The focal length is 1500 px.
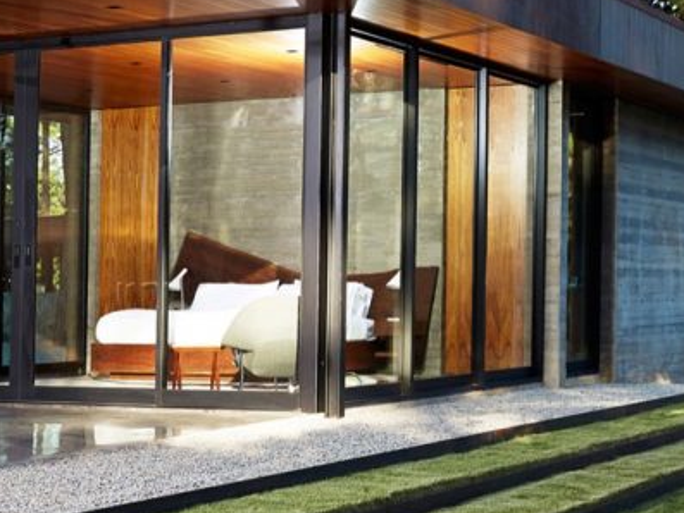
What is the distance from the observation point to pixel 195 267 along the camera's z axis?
9167 mm

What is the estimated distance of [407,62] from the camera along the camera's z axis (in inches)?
370

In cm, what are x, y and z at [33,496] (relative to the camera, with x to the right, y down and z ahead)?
(-115, 90, 559)

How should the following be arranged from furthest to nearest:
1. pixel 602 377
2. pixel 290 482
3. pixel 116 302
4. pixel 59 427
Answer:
pixel 602 377, pixel 116 302, pixel 59 427, pixel 290 482

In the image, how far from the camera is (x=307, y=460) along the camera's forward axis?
6729 millimetres

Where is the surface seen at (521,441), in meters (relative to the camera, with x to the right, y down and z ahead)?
(0.97, 1.00, 8.08)

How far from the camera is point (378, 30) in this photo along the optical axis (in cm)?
908

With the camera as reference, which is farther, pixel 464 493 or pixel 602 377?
pixel 602 377

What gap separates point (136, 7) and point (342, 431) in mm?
2720

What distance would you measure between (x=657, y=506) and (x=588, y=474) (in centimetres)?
45

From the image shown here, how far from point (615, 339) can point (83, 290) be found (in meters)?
4.53

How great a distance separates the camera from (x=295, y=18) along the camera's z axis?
28.5 feet

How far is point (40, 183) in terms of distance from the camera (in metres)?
9.82

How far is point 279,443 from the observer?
735 centimetres

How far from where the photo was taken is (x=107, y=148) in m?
9.88

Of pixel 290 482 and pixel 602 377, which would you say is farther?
pixel 602 377

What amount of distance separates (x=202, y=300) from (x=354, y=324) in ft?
3.14

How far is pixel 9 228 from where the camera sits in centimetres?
971

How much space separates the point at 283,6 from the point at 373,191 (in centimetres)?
132

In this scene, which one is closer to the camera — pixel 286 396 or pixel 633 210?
pixel 286 396

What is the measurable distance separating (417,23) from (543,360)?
11.3 feet

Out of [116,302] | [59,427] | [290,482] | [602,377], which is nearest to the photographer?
[290,482]

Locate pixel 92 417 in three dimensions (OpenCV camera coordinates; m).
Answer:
(-1.46, 0.94, 8.74)
